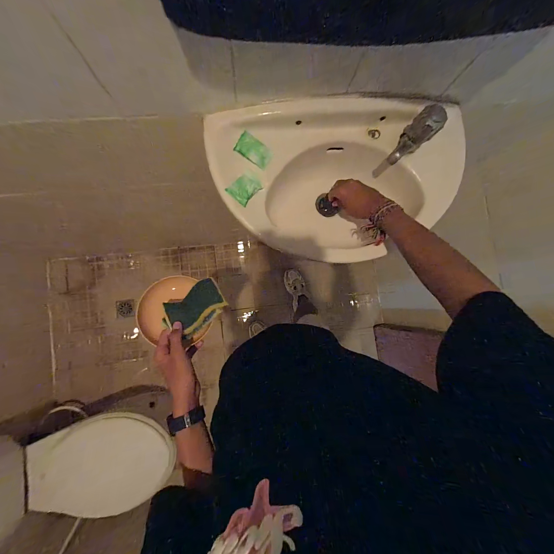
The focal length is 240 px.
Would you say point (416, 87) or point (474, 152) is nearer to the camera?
point (416, 87)

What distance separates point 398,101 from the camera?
1.513 ft

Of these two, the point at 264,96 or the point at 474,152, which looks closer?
the point at 264,96

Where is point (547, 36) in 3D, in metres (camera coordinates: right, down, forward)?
(0.401, -0.356, 0.359)

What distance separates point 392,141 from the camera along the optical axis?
512 mm

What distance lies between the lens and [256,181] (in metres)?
0.458

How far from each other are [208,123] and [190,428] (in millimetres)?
507

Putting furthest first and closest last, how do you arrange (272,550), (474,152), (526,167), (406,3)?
(474,152), (526,167), (406,3), (272,550)

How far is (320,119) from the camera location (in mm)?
472

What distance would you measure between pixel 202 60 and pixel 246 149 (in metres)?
0.136

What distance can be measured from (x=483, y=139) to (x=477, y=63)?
0.136m

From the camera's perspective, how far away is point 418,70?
42.5 centimetres

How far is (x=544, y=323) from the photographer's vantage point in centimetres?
41.3

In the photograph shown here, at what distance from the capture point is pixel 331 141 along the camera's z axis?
1.674 ft

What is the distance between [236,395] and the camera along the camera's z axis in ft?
1.462

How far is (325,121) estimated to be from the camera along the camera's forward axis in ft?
1.563

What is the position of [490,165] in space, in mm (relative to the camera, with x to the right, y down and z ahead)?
(422, -221, 479)

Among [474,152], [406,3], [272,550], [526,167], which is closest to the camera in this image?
[272,550]

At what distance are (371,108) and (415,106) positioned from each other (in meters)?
0.082

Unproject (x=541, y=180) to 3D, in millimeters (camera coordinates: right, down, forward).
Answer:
(427, -156, 392)

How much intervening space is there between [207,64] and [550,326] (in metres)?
0.700

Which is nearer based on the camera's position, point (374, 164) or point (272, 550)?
point (272, 550)

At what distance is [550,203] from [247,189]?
1.607ft
